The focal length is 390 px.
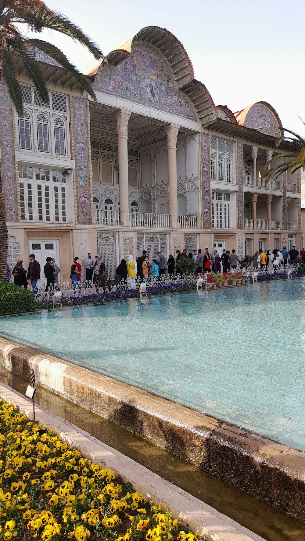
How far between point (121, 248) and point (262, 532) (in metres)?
15.4

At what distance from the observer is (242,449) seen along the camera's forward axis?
9.02 feet

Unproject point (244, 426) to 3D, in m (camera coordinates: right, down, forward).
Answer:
(0.78, 1.32, 3.34)

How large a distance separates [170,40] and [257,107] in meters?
8.22

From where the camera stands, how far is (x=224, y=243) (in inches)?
917

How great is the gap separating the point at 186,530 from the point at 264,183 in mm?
25354

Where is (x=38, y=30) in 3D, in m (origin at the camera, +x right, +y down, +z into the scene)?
(-2.96, -6.24, 10.21)

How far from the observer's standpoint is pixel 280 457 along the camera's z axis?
2.55 metres

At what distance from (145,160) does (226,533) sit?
22202 mm

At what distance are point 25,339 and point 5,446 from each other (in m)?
3.83

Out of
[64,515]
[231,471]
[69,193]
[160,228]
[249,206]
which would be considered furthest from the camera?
[249,206]

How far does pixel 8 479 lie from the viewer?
107 inches

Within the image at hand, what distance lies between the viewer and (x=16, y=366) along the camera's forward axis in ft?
18.8

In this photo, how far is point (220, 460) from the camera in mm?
2904

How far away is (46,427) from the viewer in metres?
3.49

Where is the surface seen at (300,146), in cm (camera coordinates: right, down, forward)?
(996, -840, 2652)

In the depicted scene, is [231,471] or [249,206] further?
[249,206]

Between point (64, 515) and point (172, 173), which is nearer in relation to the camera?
point (64, 515)

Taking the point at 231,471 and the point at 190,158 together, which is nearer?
the point at 231,471

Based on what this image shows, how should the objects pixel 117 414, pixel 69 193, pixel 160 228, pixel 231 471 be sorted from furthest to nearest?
pixel 160 228 > pixel 69 193 > pixel 117 414 > pixel 231 471

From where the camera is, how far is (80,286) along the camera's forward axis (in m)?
14.2

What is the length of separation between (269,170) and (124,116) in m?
9.92

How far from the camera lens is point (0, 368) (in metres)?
6.12
